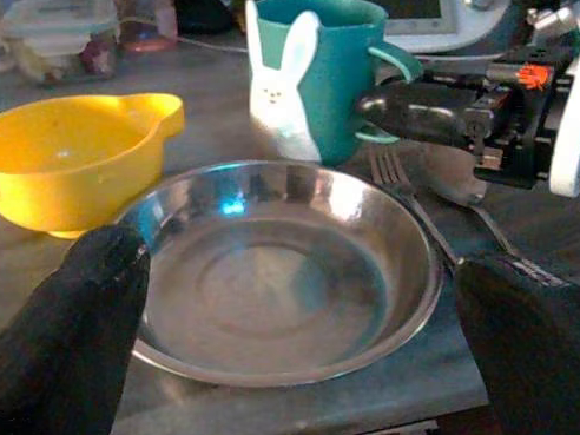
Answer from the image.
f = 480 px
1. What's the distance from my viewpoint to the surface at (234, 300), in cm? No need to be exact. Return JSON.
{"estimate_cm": 23}
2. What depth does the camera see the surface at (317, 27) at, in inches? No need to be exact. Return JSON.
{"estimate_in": 9}
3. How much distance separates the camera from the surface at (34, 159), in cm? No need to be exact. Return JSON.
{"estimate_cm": 29}
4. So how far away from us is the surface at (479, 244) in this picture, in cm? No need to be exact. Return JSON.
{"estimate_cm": 27}
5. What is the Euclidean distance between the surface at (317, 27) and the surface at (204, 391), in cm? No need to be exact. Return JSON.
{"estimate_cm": 18}
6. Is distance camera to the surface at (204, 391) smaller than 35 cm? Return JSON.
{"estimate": true}
